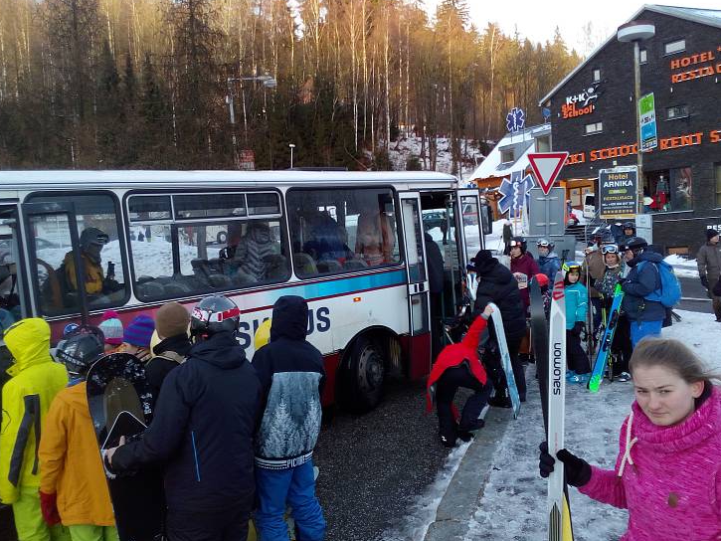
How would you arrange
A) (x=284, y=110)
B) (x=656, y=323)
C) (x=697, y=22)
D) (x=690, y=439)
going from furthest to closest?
1. (x=284, y=110)
2. (x=697, y=22)
3. (x=656, y=323)
4. (x=690, y=439)

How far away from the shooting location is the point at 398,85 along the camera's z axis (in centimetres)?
4813

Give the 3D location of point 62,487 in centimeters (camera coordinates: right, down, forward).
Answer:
(-159, 116, 312)

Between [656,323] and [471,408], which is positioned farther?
[656,323]

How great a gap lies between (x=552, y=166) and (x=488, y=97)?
57961 mm

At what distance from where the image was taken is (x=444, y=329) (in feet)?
24.4

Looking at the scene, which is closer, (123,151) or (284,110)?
(123,151)

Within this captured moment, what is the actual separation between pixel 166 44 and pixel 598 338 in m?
39.3

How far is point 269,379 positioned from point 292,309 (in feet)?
1.36

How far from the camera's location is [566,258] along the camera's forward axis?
537 inches

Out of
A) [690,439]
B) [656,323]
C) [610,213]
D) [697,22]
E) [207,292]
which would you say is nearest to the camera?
[690,439]

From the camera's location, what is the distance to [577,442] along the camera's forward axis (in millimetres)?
5297

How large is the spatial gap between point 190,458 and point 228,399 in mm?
341

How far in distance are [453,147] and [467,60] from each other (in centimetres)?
1196

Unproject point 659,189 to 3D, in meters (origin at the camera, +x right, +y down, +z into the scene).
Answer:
(14.76, -4.00, 28.55)

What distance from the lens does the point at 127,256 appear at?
510 cm

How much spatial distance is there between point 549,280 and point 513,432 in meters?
3.64

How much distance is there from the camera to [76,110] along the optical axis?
95.8 ft

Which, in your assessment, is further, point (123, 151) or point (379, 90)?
point (379, 90)

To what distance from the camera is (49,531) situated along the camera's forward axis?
3.47m

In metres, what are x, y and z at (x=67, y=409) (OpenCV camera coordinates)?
(-1.52, 0.72, 3.04)

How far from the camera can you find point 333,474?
530cm

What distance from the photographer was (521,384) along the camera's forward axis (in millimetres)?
6627
